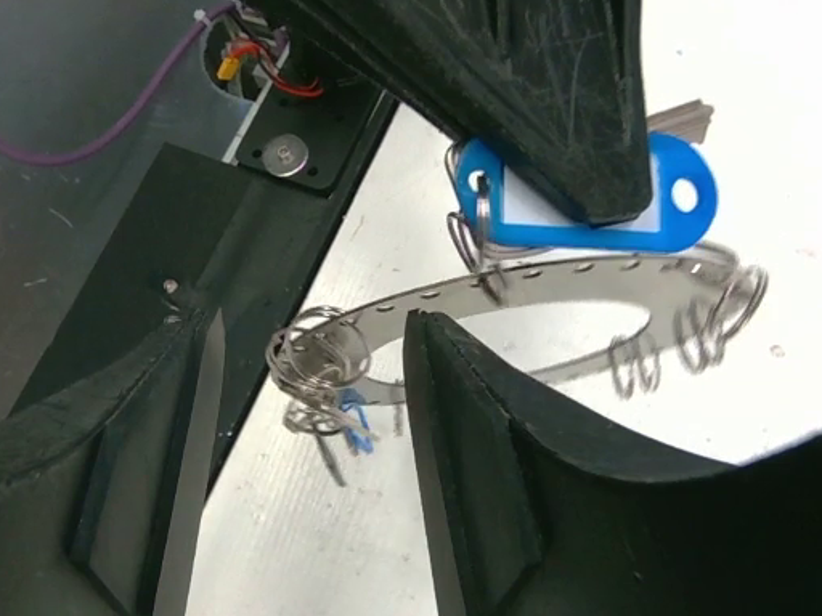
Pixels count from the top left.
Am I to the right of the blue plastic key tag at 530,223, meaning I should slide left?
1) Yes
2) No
2)
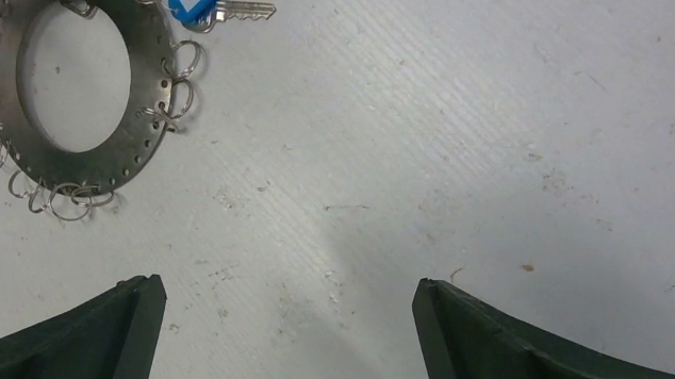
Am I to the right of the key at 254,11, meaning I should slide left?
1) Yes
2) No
1)
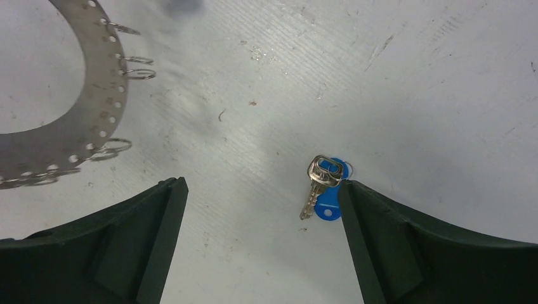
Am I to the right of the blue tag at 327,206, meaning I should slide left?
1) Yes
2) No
2)
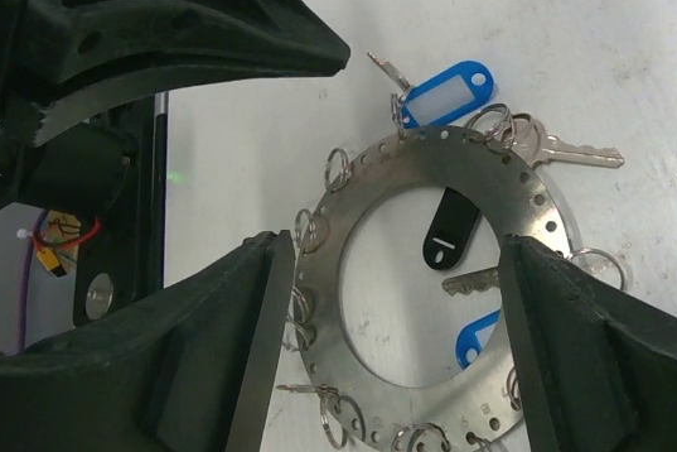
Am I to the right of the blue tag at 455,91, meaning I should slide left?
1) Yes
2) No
2)
